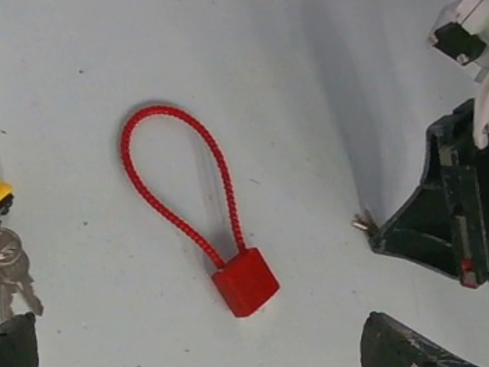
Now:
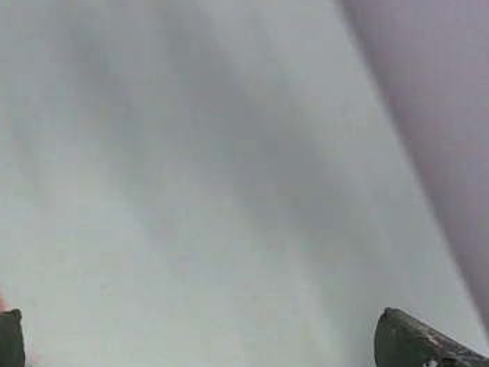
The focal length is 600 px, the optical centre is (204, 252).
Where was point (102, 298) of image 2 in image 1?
[317, 186]
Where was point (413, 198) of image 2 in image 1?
out of view
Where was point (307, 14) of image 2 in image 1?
out of view
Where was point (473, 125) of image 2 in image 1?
out of view
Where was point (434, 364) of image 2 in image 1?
on the gripper
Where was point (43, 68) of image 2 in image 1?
out of view
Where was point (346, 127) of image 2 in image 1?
out of view
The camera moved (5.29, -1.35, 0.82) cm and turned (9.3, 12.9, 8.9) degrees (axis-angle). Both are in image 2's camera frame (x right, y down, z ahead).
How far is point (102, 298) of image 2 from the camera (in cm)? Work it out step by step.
Same point in image 1: (317, 186)
Lens distortion: small
Corrected for the turn = (317, 186) rotated by (-9.3, -12.9, -8.9) degrees = (177, 278)
Shift in x = 177 − 102 = 75 px
Pixels from centre = 177 − 204 = -27 px
Depth = (focal length × move right − pixels from centre × move ahead) / shift = (600 × 5.29 − (-27) × 0.82) / 75 = (3174 − (-22.14)) / 75 = 3196.14 / 75 = 42.6 cm
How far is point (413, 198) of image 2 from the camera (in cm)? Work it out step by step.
Same point in image 1: out of view, so can't triangulate
Estimated depth ≈ 74.1 cm
